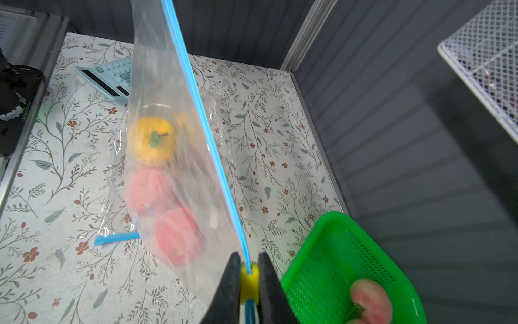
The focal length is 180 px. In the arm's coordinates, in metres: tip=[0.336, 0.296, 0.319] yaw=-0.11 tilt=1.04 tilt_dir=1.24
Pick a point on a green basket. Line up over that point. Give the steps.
Green basket: pixel (338, 257)
Going straight down, the gripper lands at: (193, 271)
Gap right in the image ≈ 0.326 m
Gap up in the image ≈ 0.030 m
Image right, in the arm's axes = (cos(yaw), sin(yaw)) = (cos(-0.11), sin(-0.11)) = (0.994, -0.110)
Image up, in the arm's axes = (-sin(yaw), cos(yaw)) = (0.110, 0.994)
Move = gap right × image right + gap up × image up = 0.326 × (0.994, -0.110) + 0.030 × (0.110, 0.994) = (0.327, -0.006) m
Target = tip + move = (0.336, 0.296) + (0.327, -0.006) = (0.663, 0.290) m
Distance to move = √(0.327² + (-0.006)²) = 0.327 m
Lined up already (within 0.02 m)? 0.327 ≥ 0.02, so no
